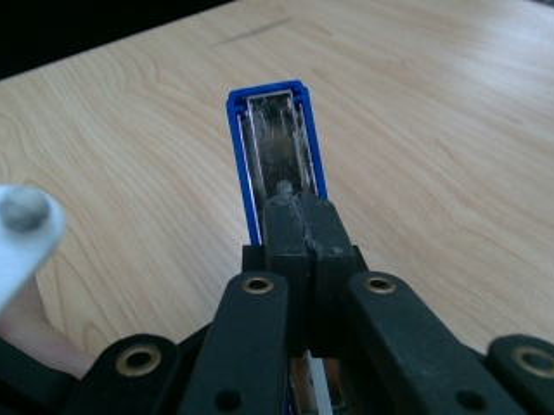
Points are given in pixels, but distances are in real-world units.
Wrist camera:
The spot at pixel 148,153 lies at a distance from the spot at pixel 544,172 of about 24 centimeters.
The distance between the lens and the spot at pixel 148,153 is 25 centimeters.
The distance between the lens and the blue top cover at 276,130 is 12 centimeters.
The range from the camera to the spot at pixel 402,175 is 23 centimeters.
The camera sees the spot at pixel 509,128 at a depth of 25 centimeters.
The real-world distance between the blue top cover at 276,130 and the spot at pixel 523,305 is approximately 14 centimeters.
